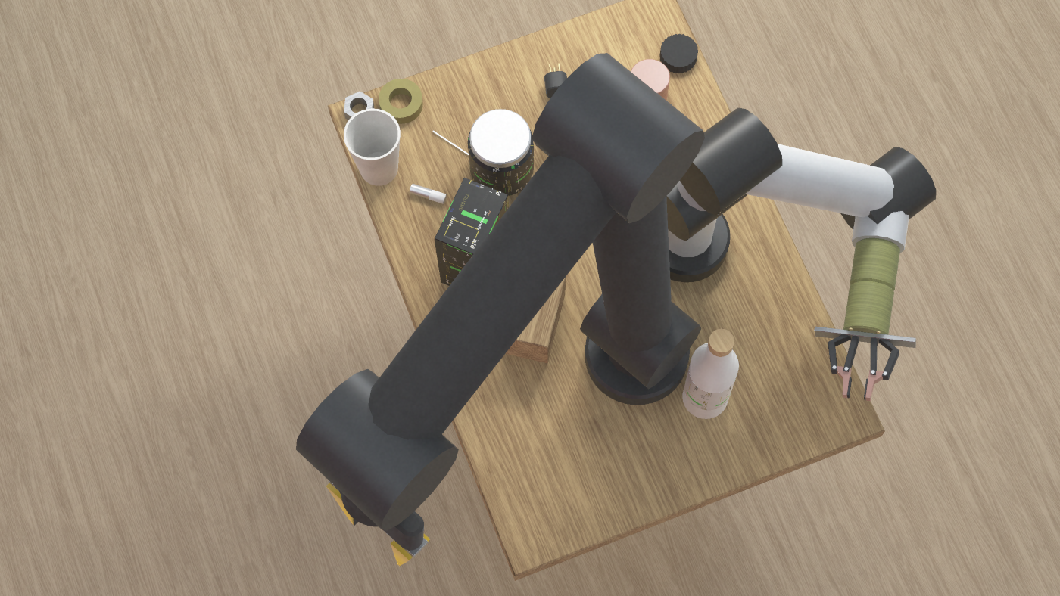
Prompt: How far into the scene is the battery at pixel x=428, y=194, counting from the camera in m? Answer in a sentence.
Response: The distance between the lens and the battery at pixel x=428, y=194 is 2.44 metres.

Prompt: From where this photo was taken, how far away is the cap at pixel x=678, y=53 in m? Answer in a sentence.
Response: Along the camera's viewing axis, the cap at pixel x=678, y=53 is 2.50 metres out.

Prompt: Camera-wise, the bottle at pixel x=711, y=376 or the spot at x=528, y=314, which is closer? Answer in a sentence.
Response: Weighing the bottle at pixel x=711, y=376 against the spot at x=528, y=314 for camera distance, the nearer is the spot at x=528, y=314.

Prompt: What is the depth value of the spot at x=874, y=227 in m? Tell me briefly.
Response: The depth of the spot at x=874, y=227 is 2.27 metres.

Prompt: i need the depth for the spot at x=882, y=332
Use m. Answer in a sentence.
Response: The distance between the lens and the spot at x=882, y=332 is 2.23 metres.

